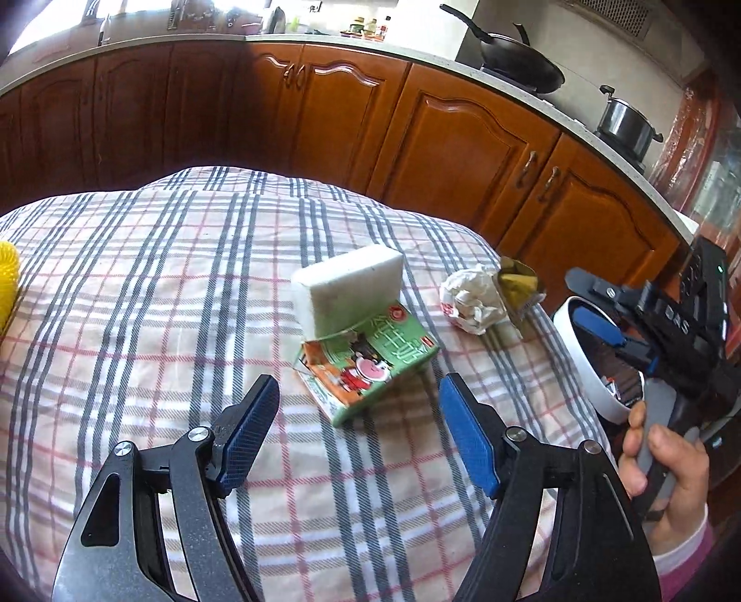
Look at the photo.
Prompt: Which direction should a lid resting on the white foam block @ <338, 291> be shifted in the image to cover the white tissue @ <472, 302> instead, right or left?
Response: right

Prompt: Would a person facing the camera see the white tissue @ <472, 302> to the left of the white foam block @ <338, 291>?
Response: yes

